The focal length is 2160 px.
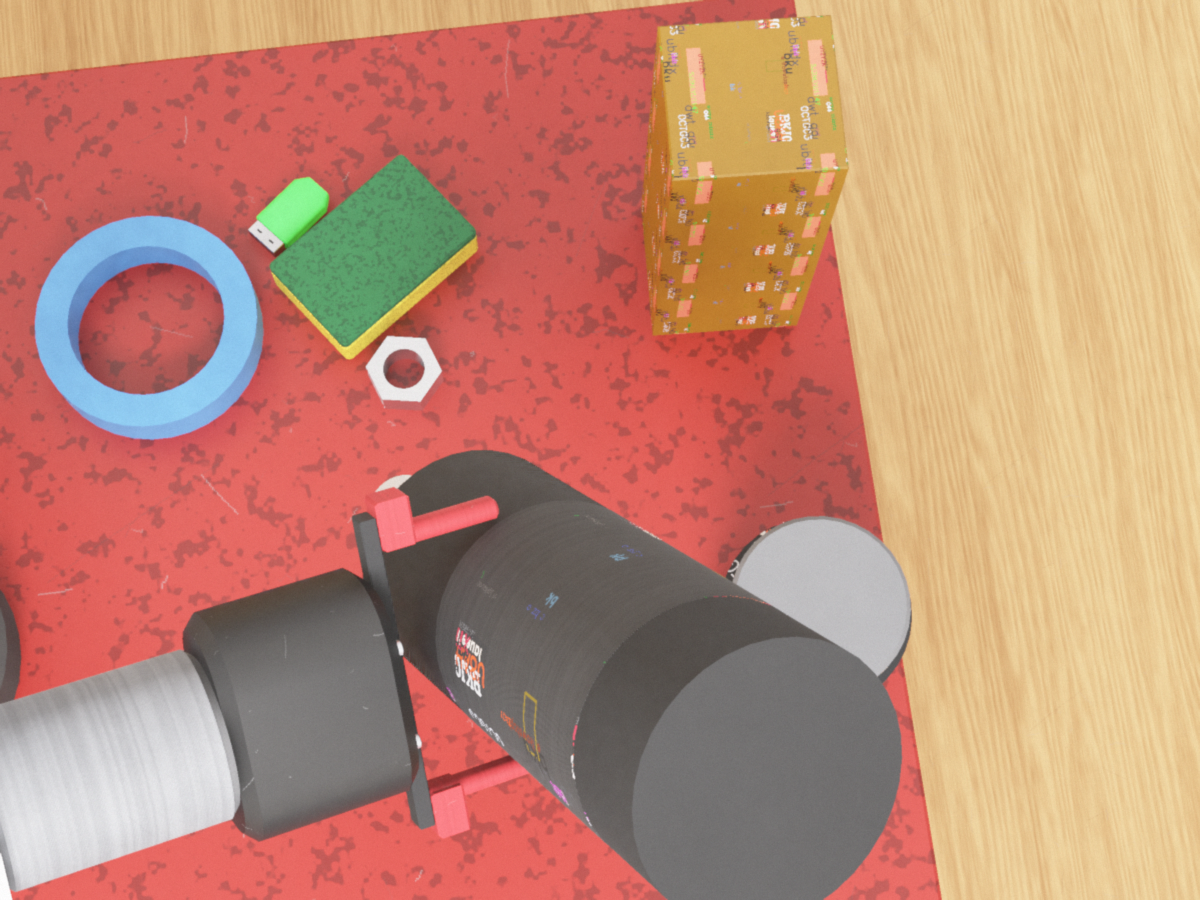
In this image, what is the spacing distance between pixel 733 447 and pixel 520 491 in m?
0.321

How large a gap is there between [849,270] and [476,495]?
1330 millimetres

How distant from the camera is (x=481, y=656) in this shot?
69.7 centimetres

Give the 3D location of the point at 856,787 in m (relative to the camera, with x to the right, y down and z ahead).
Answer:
(0.075, 0.098, 0.630)

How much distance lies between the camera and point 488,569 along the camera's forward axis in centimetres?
71.4

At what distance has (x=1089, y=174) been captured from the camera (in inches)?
81.80

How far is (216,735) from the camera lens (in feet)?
2.233

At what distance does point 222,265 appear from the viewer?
105.7 cm

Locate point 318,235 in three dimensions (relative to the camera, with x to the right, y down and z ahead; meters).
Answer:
(-0.138, -0.105, 1.059)

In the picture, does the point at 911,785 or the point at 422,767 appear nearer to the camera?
the point at 422,767

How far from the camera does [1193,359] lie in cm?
203.2

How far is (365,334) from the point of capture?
105.5 centimetres

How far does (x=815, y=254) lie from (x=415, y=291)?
20.6 centimetres

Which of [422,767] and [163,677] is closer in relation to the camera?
[163,677]

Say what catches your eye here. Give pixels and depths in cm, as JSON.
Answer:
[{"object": "box", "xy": [740, 171], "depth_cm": 87.7}, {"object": "plug", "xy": [290, 215], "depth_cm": 107.8}]

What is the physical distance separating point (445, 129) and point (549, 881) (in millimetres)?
381

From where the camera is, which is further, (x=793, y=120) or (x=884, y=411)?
(x=884, y=411)

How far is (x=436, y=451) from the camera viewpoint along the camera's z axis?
3.476 ft
